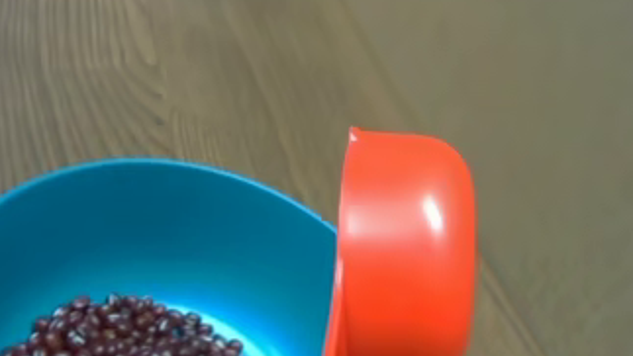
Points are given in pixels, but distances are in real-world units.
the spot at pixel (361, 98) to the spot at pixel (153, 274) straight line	14.8 inches
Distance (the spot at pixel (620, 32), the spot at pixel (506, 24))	4.5 inches
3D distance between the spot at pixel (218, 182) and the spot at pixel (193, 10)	14.2 inches
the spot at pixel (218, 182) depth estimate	10.2 inches
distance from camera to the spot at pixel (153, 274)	10.7 inches
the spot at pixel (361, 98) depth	24.0 inches
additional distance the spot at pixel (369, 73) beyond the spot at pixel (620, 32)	9.0 inches
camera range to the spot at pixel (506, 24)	21.0 inches
